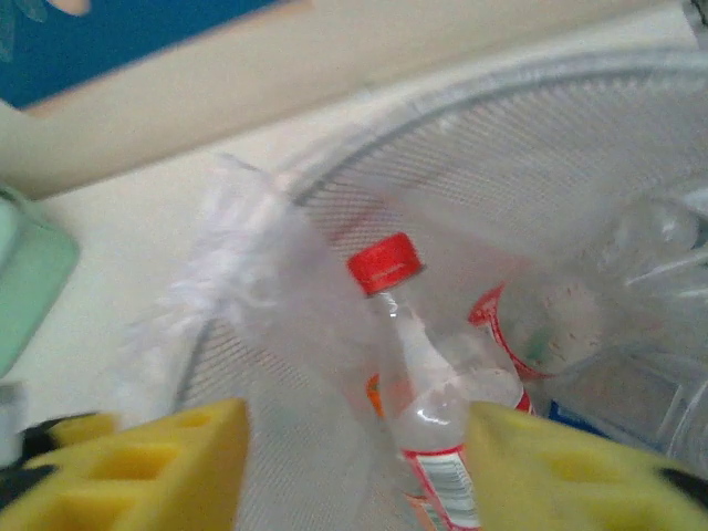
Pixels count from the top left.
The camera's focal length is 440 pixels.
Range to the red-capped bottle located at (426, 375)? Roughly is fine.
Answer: Roughly 18 cm.
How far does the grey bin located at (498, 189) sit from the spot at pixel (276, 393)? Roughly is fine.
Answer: About 13 cm apart.
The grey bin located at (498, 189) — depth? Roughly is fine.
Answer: The depth is 19 cm.
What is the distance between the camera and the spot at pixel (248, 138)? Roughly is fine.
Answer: Close to 58 cm.
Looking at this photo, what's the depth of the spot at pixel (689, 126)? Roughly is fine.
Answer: I'd estimate 14 cm.
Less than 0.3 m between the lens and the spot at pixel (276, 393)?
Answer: Yes
